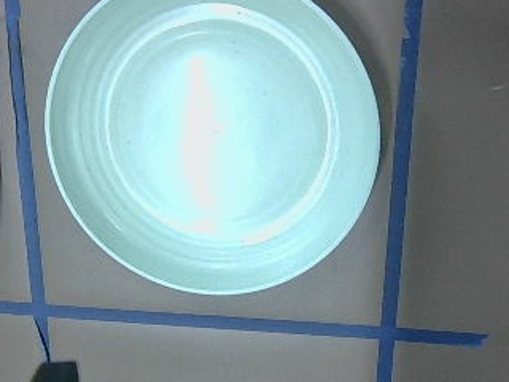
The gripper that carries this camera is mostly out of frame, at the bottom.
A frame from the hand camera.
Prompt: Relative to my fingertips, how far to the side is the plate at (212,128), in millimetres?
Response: left by 39 mm

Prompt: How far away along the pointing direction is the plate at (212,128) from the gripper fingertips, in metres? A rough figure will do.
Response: 0.30 m

